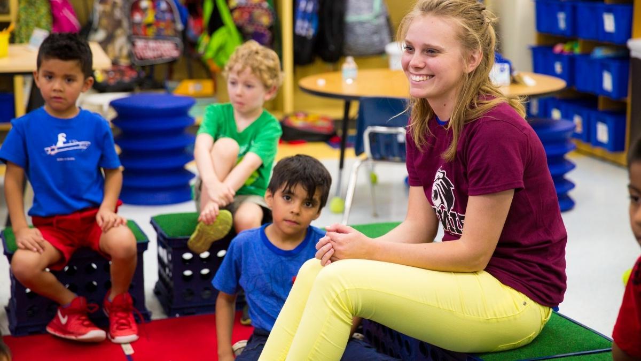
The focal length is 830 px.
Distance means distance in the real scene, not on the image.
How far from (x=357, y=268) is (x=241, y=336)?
1011mm

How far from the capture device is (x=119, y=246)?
8.43ft

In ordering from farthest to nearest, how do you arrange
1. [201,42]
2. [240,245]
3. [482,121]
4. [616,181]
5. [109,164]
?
1. [201,42]
2. [616,181]
3. [109,164]
4. [240,245]
5. [482,121]

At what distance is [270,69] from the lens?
9.42ft

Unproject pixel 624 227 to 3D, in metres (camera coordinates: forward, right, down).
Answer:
(3.85, 1.40, 0.22)

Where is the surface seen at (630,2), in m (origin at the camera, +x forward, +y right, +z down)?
(5.03, 1.87, -1.07)

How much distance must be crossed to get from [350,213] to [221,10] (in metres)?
2.30

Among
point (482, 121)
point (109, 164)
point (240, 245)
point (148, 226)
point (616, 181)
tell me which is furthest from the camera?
point (616, 181)

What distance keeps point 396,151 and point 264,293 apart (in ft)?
5.61

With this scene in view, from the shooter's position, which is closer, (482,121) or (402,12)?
(482,121)

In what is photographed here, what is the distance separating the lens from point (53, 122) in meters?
2.59

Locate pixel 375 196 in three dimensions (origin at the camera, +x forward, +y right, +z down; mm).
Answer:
(4512, 299, 84)

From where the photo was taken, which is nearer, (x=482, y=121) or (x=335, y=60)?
(x=482, y=121)

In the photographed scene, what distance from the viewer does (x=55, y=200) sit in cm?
261

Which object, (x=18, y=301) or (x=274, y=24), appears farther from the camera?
(x=274, y=24)

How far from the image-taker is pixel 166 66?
6195 mm

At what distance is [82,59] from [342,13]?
3.77 metres

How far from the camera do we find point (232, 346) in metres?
2.24

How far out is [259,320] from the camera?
2188 millimetres

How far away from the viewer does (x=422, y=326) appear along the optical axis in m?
1.75

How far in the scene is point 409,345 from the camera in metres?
2.09

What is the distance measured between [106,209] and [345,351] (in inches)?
38.3

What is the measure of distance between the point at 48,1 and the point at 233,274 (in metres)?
3.69
